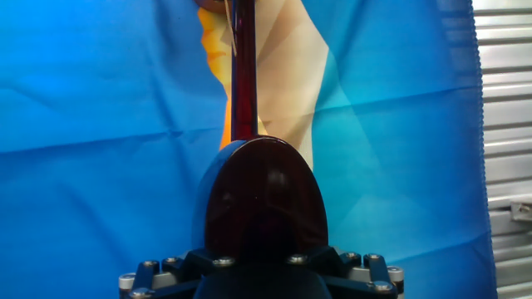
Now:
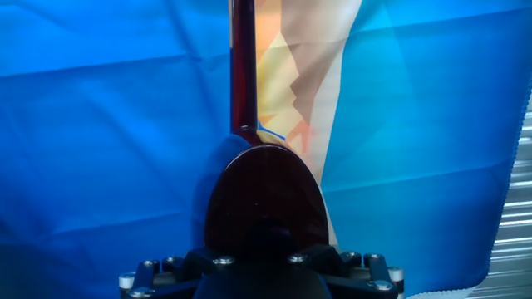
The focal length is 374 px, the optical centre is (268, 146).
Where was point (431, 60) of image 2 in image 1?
[391, 134]
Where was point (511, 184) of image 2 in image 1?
[495, 263]
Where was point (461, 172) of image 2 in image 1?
[443, 250]
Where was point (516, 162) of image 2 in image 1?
[493, 236]
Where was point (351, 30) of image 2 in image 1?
[316, 106]
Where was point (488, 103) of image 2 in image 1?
[450, 174]
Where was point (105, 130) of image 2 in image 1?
[76, 213]
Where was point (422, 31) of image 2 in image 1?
[378, 109]
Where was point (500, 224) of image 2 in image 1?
out of view
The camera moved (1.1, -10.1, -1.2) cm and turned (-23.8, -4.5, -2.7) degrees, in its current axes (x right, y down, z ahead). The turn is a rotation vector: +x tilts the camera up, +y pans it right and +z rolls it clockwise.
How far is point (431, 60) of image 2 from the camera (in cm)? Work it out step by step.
Same point in image 1: (391, 134)
Lens distortion: small
With the camera's turn undone = (391, 134) rotated by (23.8, 4.5, 2.7) degrees = (445, -29)
Parallax in y = -29 - 60 = -89 px
Pixels from centre = -29 - 146 = -175 px
Depth = (focal length · move down - pixels from centre · move ahead) / parallax = (374 · (-10.1) - (-175) · (-1.2)) / (-89) = (-3777.4 - 210) / (-89) = -3987.4 / (-89) = 44.8 cm
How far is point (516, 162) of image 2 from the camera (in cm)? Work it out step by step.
Same point in image 1: (493, 236)
Lens distortion: small
With the camera's turn undone = (493, 236) rotated by (23.8, 4.5, 2.7) degrees = (530, 90)
Parallax in y = 90 - 162 = -72 px
Pixels from centre = 90 - 146 = -56 px
Depth = (focal length · move down - pixels from centre · move ahead) / parallax = (374 · (-10.1) - (-56) · (-1.2)) / (-72) = (-3777.4 - 67.2) / (-72) = -3844.6 / (-72) = 53.4 cm
